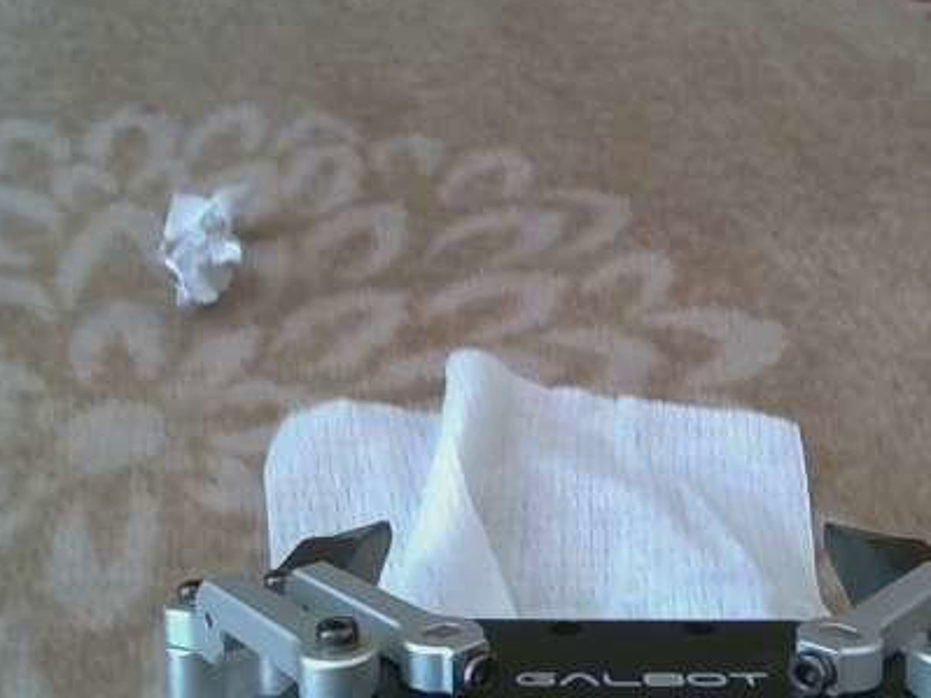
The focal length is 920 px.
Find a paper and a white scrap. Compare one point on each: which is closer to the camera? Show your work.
Paper: at (556, 477), depth ≈ 26.8 cm
White scrap: at (199, 248), depth ≈ 32.1 cm
Compare the depths: 26.8 < 32.1
Closer: paper
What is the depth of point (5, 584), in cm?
23.6
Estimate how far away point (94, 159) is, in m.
0.395
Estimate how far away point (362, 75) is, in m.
0.481
